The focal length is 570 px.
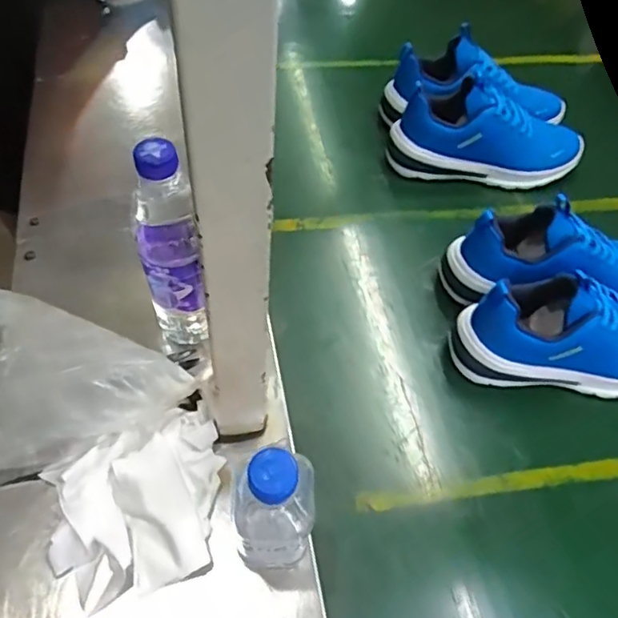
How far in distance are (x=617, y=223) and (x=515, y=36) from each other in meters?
0.942

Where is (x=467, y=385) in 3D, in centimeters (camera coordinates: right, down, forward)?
(17.2, 8.3, 62.0)

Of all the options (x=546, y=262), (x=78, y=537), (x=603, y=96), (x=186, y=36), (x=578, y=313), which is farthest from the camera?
(x=603, y=96)

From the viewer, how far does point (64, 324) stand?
1.695ft

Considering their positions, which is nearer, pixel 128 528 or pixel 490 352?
pixel 128 528

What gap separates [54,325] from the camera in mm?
522

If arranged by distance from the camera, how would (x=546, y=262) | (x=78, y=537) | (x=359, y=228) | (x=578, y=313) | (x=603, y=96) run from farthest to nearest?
(x=603, y=96)
(x=359, y=228)
(x=546, y=262)
(x=578, y=313)
(x=78, y=537)

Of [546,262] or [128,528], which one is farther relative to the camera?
[546,262]

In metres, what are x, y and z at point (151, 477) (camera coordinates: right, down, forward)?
(-0.127, 0.136, 0.460)

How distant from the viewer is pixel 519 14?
4.738 ft

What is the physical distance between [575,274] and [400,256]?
0.730 ft

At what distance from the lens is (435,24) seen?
143.4cm

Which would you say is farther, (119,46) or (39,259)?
(119,46)

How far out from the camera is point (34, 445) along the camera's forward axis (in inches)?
19.73

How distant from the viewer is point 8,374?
1.527 ft

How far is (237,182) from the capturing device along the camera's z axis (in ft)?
0.910

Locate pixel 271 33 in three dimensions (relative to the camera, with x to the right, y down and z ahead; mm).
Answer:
(-15, -110, 226)

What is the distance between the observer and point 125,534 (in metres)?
0.462

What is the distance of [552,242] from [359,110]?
1.398 ft

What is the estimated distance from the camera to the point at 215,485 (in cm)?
50.0

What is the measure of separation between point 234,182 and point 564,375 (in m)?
0.443

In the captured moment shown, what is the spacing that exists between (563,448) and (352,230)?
34.5 cm
